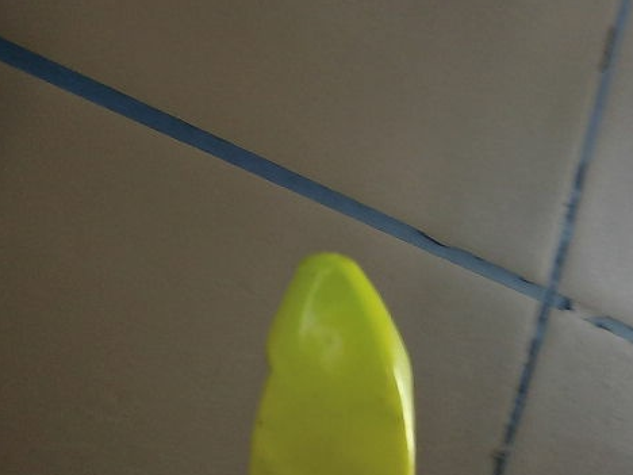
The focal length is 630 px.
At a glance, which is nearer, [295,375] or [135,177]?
[295,375]

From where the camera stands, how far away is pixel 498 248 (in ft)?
1.372

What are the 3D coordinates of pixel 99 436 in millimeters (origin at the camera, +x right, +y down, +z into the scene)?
(-107, 98, 310)

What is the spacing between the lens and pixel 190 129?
0.315m

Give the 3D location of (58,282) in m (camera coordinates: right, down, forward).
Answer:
(-0.122, 0.021, 0.294)

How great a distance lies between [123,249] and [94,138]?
56 millimetres

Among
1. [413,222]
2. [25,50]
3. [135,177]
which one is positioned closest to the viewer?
[25,50]

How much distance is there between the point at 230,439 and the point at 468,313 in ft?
0.557

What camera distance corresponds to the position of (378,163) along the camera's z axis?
14.55 inches

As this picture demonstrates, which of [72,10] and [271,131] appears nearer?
[72,10]

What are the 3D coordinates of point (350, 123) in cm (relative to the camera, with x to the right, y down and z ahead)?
(2.0, -6.5, 35.9)

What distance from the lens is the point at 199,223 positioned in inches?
12.72

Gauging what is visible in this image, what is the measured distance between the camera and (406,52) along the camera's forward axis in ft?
1.219

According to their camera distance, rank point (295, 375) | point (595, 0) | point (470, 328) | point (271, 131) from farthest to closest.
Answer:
point (595, 0)
point (470, 328)
point (271, 131)
point (295, 375)

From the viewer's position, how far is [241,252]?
335 millimetres

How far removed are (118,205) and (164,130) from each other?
4.4 cm

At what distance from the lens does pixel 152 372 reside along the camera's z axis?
319mm

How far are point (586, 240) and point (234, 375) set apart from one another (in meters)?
0.270

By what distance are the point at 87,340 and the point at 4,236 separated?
63 millimetres

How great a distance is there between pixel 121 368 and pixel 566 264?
30.6cm

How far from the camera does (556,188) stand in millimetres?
438

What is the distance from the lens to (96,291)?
30.3cm

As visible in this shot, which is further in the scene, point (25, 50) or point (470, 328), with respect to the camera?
point (470, 328)
